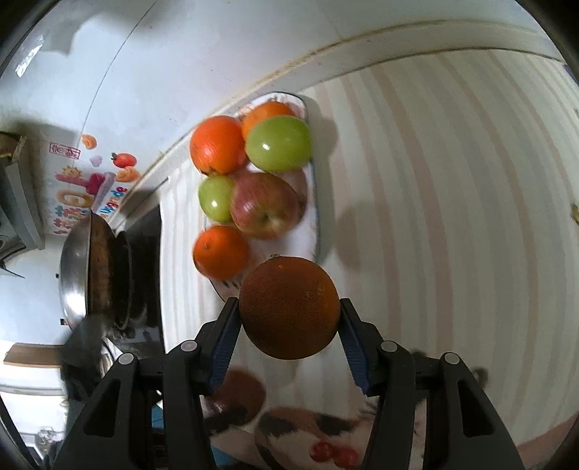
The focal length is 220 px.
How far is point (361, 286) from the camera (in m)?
0.190
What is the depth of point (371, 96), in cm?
20.1
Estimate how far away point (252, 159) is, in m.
0.192
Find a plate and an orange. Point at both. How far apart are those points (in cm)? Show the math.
Plate: at (300, 242), depth ≈ 21.7 cm
Orange: at (220, 250), depth ≈ 22.1 cm
Offset across the image ≈ 8.2 cm
Depth offset = 22.1 - 21.7 = 0.4 cm
Total distance = √(offset across the image² + depth offset²) = √(8.2² + 0.4²) = 8.2 cm
